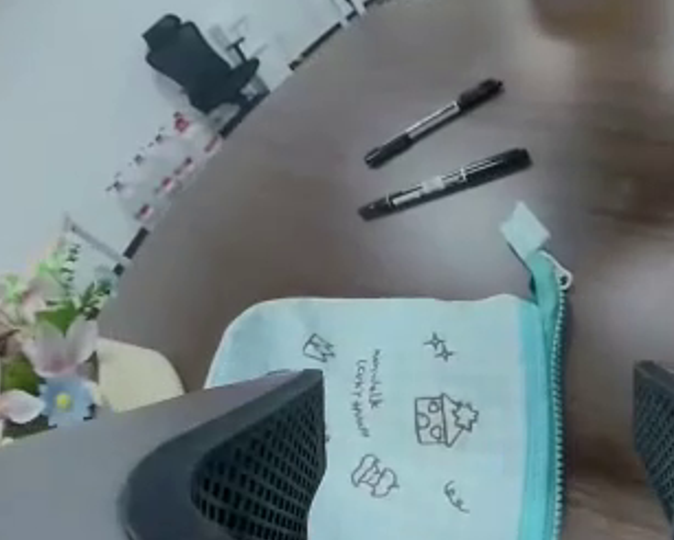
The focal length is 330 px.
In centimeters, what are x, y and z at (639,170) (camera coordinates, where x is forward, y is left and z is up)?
(14.1, -18.3, 5.8)

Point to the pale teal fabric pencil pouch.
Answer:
[424,440]

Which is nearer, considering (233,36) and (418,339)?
(418,339)

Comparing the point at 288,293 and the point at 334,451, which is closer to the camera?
the point at 334,451

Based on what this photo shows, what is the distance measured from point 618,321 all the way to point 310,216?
26.8 centimetres

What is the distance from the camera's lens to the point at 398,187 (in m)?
0.27

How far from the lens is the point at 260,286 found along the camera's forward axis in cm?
31.9

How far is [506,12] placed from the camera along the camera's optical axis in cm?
32.1

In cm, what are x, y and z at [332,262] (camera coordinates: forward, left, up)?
(27.6, 0.4, 0.6)

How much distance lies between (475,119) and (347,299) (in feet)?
0.61

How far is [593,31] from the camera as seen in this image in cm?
21.3

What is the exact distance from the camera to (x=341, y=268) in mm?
266

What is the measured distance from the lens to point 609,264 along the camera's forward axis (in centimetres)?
13.7

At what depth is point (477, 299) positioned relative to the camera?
183mm

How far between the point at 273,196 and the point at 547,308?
31.4 cm

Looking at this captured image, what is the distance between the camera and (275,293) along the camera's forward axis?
30.1 centimetres

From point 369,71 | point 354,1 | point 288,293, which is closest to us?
point 288,293

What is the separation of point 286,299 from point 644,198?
0.855ft
